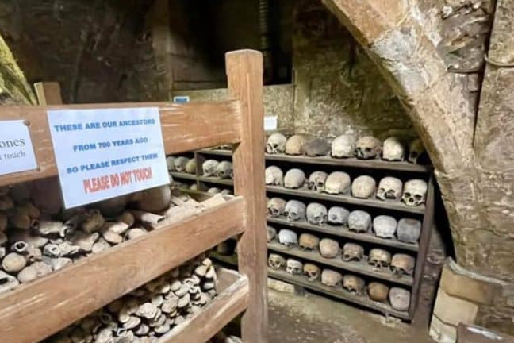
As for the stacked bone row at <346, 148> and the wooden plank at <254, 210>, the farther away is the stacked bone row.
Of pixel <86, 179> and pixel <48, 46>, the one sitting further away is pixel <48, 46>.
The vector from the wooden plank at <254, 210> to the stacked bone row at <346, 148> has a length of 114 cm.
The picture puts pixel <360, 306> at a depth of 272 cm.
